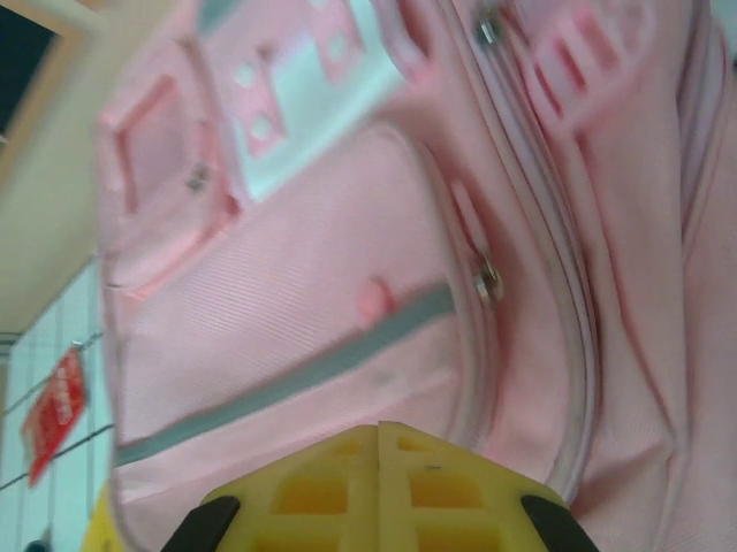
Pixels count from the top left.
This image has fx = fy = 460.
depth of the point at (261, 90) relative to the point at (419, 112), how much more
Answer in a sentence.
The distance from the camera to the point at (261, 90) minus the distance to the point at (419, 112) comes out to 5.4 cm.

How far back from the lens is the point at (443, 243)? Tell me briefly.
The depth of the point at (443, 243) is 15.3 cm.

Compute the norm of the vector from the point at (67, 518) to the point at (577, 504). Use a full sentence.
The direct distance between the point at (67, 518) and the point at (577, 504) works out to 49.6 cm.

